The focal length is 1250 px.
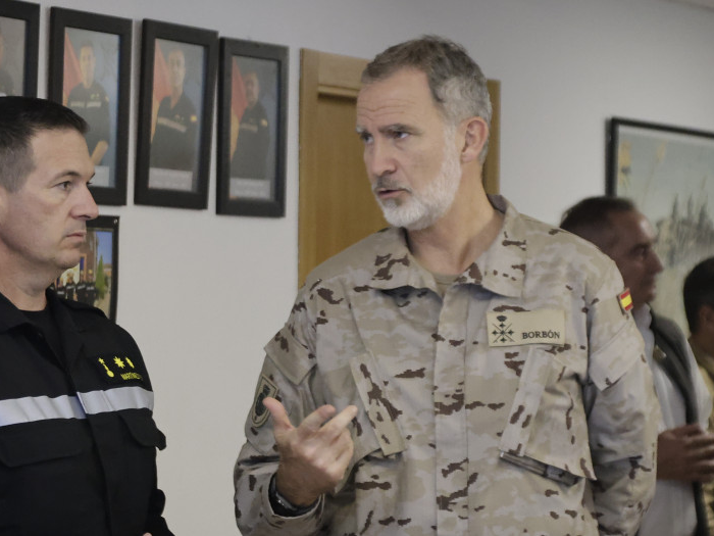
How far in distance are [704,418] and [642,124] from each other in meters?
2.73

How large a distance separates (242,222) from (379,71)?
80.4 inches

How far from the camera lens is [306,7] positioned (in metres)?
4.30

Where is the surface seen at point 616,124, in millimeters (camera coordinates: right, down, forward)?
(1159, -643, 5558)

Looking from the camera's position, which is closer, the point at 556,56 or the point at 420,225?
the point at 420,225

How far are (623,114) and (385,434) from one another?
3.90 m

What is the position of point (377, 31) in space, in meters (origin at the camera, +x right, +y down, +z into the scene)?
(0.08, -0.86, 4.54)

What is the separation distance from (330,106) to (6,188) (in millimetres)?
2481

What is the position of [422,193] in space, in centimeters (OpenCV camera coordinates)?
(11, -12, 210)

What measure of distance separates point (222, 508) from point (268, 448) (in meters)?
2.03

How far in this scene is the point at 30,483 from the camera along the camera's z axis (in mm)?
1930

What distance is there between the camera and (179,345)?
393 cm

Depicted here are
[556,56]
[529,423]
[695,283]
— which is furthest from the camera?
[556,56]

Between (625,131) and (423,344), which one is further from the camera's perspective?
(625,131)

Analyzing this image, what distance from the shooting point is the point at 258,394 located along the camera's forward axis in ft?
7.08

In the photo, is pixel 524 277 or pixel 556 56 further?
pixel 556 56

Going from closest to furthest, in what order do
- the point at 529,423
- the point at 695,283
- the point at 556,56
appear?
the point at 529,423 < the point at 695,283 < the point at 556,56

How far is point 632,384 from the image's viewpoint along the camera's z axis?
2.09 metres

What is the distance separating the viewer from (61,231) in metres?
2.09

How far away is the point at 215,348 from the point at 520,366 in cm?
213

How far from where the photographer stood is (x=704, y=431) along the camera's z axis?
2.99m

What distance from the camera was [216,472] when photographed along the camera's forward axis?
4064 mm

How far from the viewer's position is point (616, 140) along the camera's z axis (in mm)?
5570
